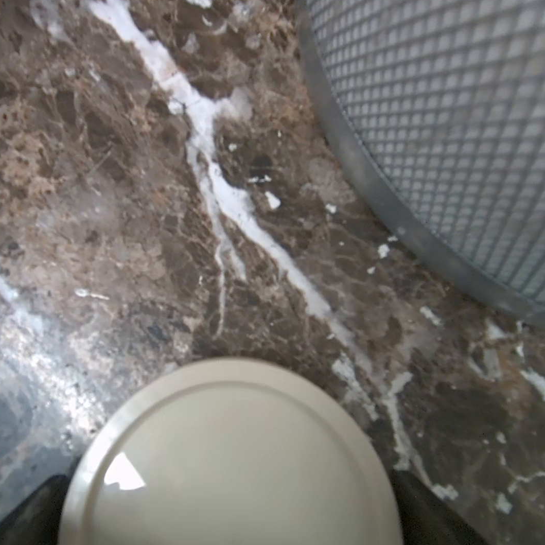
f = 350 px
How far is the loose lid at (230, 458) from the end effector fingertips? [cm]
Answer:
Roughly 1.6 centimeters.
